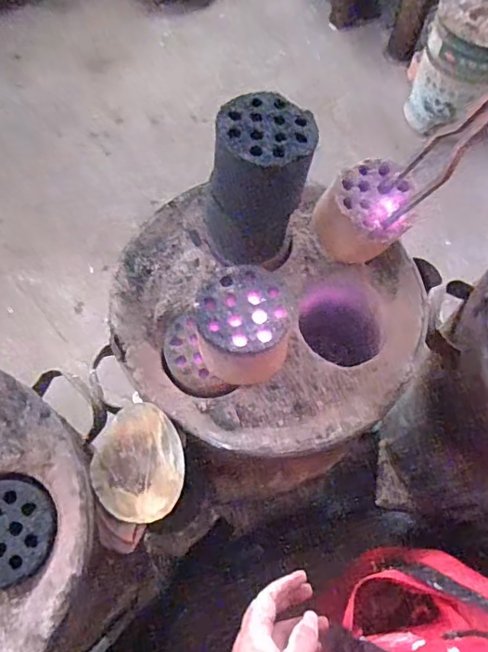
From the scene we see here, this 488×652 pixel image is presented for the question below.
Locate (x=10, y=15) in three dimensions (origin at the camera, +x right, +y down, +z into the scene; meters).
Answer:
(-0.954, -1.269, 2.140)

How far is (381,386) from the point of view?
586mm

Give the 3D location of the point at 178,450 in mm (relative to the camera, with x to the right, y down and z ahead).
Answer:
(-67, 127, 534)

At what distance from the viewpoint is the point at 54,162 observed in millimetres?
1768

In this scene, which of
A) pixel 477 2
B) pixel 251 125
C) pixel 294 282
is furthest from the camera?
pixel 477 2

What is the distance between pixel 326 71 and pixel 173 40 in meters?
0.63

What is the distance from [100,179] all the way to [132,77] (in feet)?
1.80

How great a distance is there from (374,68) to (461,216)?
30.14 inches

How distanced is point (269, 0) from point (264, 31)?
18.9 cm

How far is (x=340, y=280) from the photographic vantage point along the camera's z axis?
2.249ft

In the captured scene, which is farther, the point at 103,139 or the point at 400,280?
the point at 103,139

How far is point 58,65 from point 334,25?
1.12 meters

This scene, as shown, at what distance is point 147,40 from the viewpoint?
2107mm

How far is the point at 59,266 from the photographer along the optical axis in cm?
161.6

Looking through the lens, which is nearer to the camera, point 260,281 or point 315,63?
point 260,281

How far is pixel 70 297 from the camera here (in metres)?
1.57

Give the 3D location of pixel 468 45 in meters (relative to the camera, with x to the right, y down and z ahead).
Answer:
(0.681, -0.853, 1.590)

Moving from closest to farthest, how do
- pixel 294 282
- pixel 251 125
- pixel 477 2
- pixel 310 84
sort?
pixel 251 125, pixel 294 282, pixel 477 2, pixel 310 84

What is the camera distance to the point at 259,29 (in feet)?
6.97

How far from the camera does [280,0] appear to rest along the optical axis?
2.19m

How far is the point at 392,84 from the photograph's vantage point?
202.8cm

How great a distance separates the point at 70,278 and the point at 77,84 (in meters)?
0.86

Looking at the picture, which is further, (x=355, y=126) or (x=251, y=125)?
(x=355, y=126)
